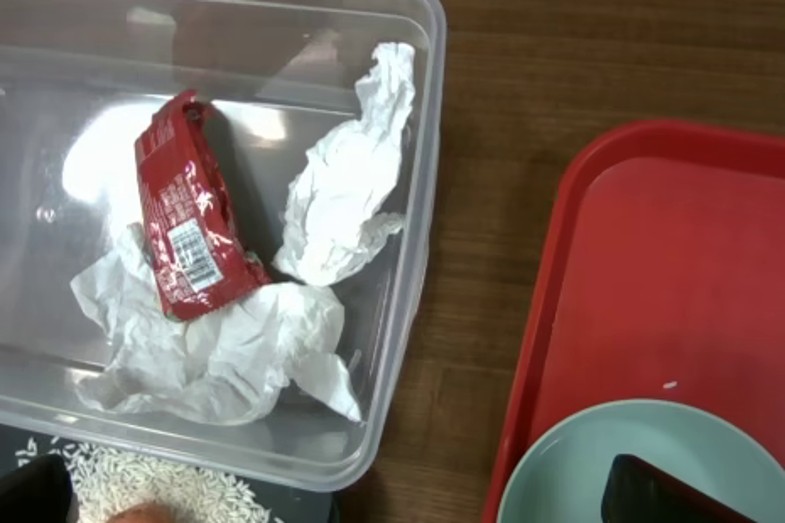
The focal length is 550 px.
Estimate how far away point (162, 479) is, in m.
0.289
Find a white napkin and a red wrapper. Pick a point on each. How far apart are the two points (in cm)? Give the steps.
White napkin: pixel (333, 230), depth ≈ 25.5 cm
Red wrapper: pixel (205, 269), depth ≈ 26.3 cm
Offset in the image plane ≈ 6.4 cm
Depth offset = 26.3 − 25.5 = 0.8 cm
Straight-line distance = √(offset in the image plane² + depth offset²) = √(6.4² + 0.8²) = 6.4 cm
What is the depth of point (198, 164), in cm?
26.7
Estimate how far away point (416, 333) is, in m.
0.286
